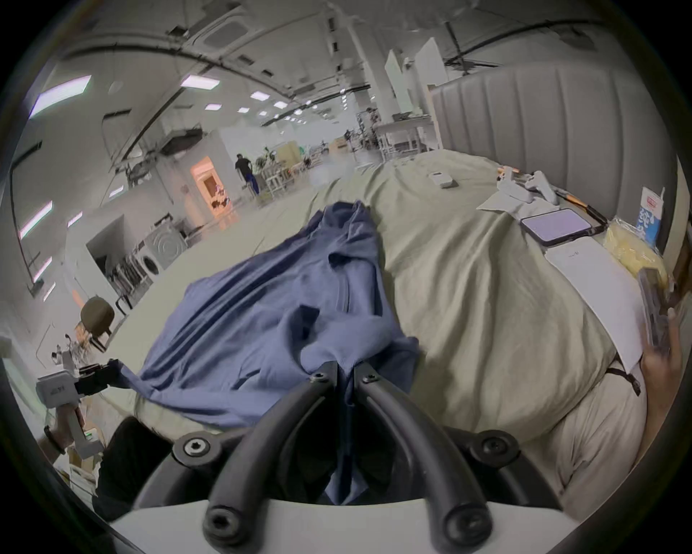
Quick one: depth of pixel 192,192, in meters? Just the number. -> 5.681
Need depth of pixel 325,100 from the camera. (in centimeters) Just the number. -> 516.8
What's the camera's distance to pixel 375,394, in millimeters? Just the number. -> 75
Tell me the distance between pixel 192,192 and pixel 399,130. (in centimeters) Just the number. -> 716.8
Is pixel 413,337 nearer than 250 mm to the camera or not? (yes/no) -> yes
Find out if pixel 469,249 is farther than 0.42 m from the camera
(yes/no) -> no
